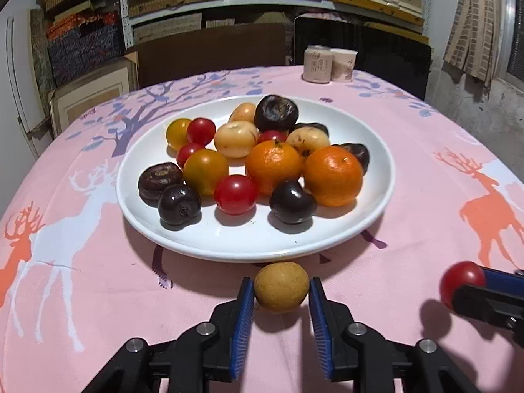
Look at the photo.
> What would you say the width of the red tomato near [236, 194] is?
3.0 centimeters.
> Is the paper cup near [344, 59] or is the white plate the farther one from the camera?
The paper cup.
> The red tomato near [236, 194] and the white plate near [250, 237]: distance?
3.2 centimeters.
